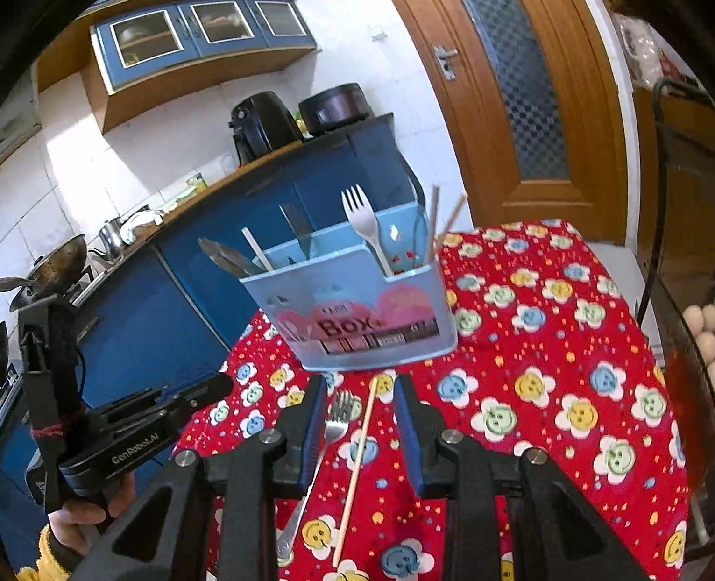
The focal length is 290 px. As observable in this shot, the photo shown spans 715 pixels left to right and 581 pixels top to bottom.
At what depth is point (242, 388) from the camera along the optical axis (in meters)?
0.363

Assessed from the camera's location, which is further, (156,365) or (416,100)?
(416,100)

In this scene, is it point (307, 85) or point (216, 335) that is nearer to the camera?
point (216, 335)

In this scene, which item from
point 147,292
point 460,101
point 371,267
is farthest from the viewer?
point 460,101

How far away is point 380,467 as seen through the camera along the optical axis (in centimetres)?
20.8

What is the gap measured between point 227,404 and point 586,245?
0.572m

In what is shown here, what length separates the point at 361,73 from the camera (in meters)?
1.183

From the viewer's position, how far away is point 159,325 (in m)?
0.563

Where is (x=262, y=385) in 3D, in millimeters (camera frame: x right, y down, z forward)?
(-128, 126, 354)

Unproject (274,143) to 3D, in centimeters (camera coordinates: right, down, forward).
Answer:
(-31.9, -57.7, 98.1)

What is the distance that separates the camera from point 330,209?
101.4 centimetres

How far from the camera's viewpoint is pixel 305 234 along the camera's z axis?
294 millimetres

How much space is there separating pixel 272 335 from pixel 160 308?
35.6 cm

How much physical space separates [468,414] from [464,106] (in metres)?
1.335

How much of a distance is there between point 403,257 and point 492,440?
196mm

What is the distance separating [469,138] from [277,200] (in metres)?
0.952

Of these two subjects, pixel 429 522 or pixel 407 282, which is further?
pixel 407 282

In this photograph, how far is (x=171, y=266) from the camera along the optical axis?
586 millimetres

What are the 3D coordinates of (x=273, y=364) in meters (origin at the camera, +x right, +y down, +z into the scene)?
(-0.118, 0.103, 0.379)

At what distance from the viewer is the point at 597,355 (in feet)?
0.640

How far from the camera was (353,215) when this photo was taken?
0.908 feet

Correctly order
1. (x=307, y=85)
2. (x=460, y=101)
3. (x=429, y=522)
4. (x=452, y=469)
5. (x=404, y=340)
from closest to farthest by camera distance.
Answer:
(x=452, y=469) → (x=429, y=522) → (x=404, y=340) → (x=460, y=101) → (x=307, y=85)

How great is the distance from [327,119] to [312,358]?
1190 millimetres
